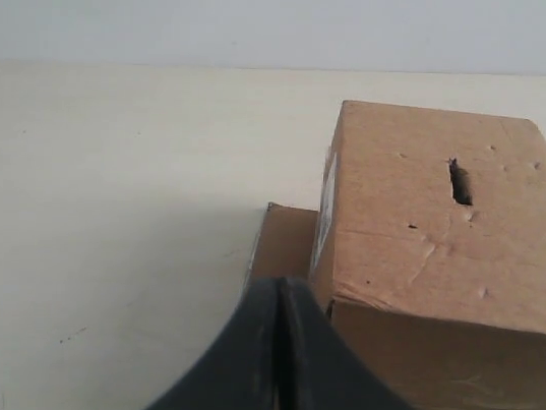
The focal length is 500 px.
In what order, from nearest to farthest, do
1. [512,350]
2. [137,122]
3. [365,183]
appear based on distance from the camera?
[512,350]
[365,183]
[137,122]

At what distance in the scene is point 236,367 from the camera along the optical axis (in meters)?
0.079

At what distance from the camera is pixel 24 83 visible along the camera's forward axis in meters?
0.599

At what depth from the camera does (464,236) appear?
0.246 meters

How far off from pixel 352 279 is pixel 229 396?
0.156 metres

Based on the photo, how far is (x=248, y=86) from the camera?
619mm

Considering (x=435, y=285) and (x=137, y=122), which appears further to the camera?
(x=137, y=122)

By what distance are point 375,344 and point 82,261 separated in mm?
241

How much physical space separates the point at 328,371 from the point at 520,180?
251 mm

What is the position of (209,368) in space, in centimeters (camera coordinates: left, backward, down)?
(1.0, -7.9, 2.5)

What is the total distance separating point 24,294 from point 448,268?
0.277m

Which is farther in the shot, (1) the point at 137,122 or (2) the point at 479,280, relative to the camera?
(1) the point at 137,122

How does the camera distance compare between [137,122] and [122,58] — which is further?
[122,58]

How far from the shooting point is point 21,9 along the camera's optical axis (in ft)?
1.988

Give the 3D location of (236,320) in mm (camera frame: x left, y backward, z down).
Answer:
(7, -94, 21)

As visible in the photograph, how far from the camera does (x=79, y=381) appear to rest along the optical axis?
299 mm

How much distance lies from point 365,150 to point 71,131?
13.43 inches

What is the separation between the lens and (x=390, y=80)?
0.649 meters

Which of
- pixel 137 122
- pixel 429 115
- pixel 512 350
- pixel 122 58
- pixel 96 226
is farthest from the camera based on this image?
pixel 122 58

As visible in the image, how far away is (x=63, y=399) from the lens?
0.290 metres

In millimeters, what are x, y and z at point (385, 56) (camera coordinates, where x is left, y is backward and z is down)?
(-150, -659, -198)

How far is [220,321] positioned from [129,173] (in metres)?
0.194

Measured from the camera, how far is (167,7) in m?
0.608
